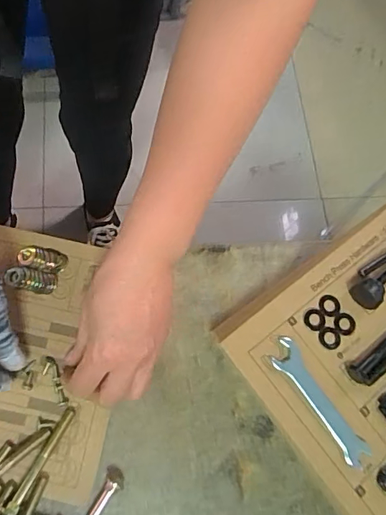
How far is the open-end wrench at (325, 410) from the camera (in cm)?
38.0
